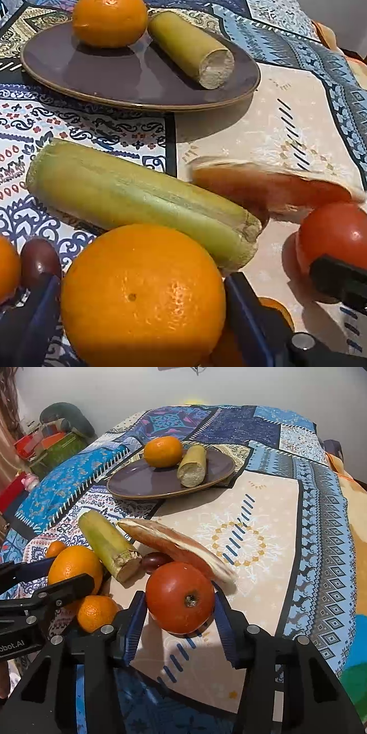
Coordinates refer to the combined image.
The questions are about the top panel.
Prompt: Let me know how far beyond the pomelo slice at (277, 187) the purple plate at (87, 76) sits along the viewing direction. I need it in centimeters. Just the number.
Response: 5.4

Prompt: Any idea how far the mandarin at (110, 19) is from the purple plate at (87, 76) in centimeters? Just the number.
Response: 5.8

Prompt: Judge whether the mandarin at (110, 19) lies more than 38 cm away from the camera.
Response: no

Prompt: The pomelo slice at (277, 187) from the point at (232, 112), distance in centimeters? Just the number.
Response: 9.2

Prompt: Range to the point at (84, 125) in centimeters? Just the number.
Response: 19.7

Prompt: I'd like to know the distance between the point at (146, 118) and the point at (325, 275). I need it in centimeters. Just the number.
Response: 14.9

Prompt: In this photo, does the point at (298, 354) lie less than 4 cm from the point the shot was taken from?
Response: no

